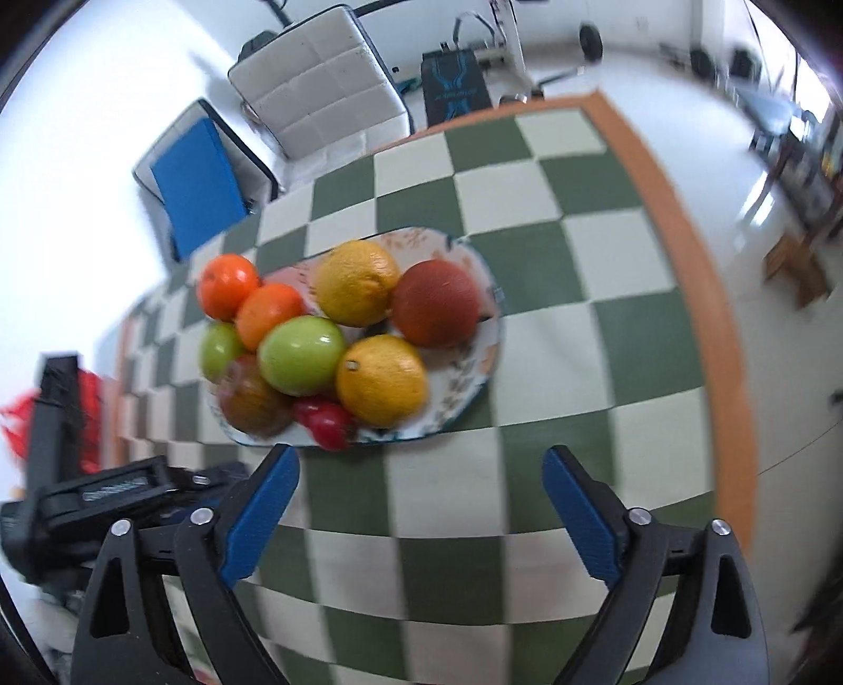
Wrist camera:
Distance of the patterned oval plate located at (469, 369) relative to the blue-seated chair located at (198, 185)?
97.4 cm
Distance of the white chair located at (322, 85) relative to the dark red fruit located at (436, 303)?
87.8 cm
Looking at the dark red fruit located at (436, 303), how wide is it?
5.3 cm
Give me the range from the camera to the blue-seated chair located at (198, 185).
68.6 cm
